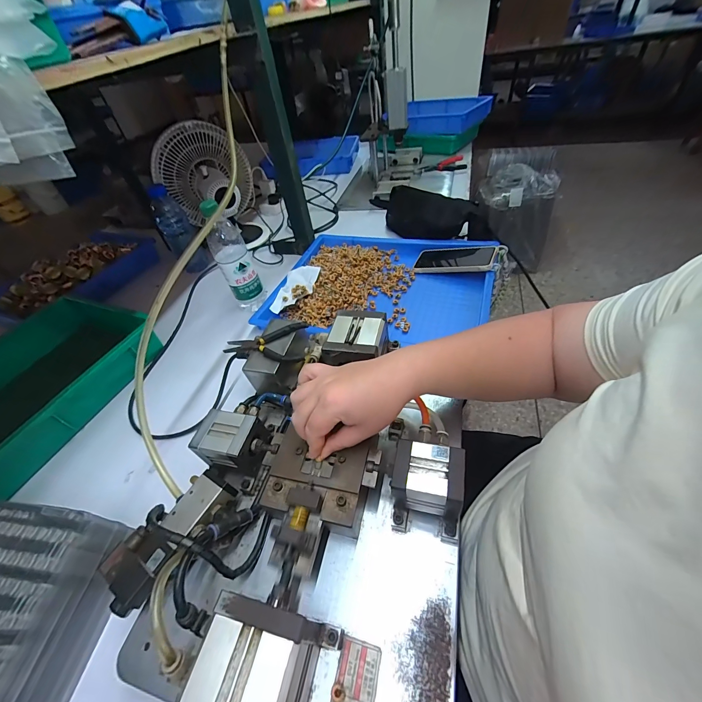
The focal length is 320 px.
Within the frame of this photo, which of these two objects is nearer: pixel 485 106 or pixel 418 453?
pixel 418 453

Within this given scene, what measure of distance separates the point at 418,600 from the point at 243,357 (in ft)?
1.259

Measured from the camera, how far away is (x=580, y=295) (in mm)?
1659

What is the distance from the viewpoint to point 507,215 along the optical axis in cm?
161.6

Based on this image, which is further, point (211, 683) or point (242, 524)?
point (242, 524)

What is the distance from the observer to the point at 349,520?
308 mm

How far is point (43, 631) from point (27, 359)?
20.02 inches

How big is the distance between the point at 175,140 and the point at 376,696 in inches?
40.11

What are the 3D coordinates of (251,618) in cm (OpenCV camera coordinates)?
(-7.6, 20.6, 24.5)

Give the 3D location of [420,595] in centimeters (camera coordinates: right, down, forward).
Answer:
(6.5, 22.8, 29.7)

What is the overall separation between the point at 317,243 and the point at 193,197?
345 millimetres

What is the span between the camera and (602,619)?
0.171m

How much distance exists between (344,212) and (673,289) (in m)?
0.872

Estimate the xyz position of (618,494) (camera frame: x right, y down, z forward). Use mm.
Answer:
(161, 86, 191)

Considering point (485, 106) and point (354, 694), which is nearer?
point (354, 694)

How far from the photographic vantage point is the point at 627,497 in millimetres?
187

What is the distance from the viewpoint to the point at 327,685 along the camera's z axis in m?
0.265

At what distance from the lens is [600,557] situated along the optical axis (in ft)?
0.603

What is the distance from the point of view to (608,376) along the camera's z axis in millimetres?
280

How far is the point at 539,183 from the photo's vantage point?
1545mm

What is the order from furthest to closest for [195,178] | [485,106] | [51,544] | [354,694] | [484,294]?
[485,106] > [195,178] > [484,294] > [51,544] > [354,694]

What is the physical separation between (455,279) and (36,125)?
0.628 meters

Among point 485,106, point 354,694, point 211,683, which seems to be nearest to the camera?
point 211,683
